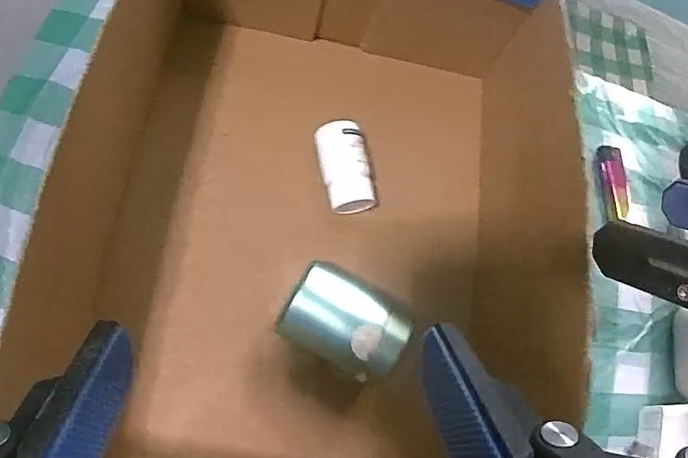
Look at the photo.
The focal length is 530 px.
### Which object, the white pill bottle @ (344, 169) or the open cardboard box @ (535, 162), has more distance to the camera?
the white pill bottle

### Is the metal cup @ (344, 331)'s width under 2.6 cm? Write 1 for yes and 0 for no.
0

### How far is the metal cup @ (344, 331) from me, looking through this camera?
24.6 cm

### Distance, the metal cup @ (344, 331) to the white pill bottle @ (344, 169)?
9.3 cm

